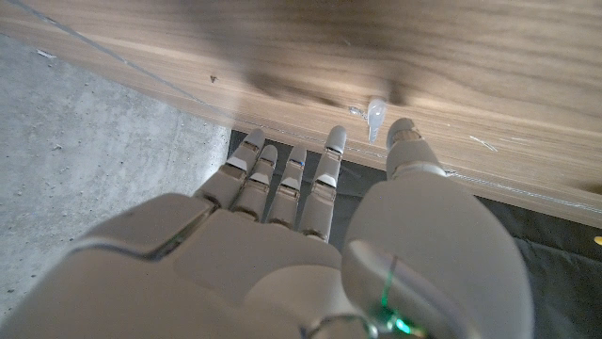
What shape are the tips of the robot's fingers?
The fingertips are rounded.
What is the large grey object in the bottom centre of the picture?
It is a robotic hand with jointed fingers.
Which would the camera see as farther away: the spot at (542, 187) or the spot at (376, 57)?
The spot at (542, 187).
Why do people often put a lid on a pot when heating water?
A lid traps heat and steam, so the water boils faster.
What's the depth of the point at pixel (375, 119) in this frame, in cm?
15.5 centimetres.
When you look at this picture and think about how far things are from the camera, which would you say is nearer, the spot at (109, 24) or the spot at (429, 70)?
The spot at (429, 70).
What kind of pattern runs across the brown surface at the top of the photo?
It has a wood grain pattern of streaky lines.
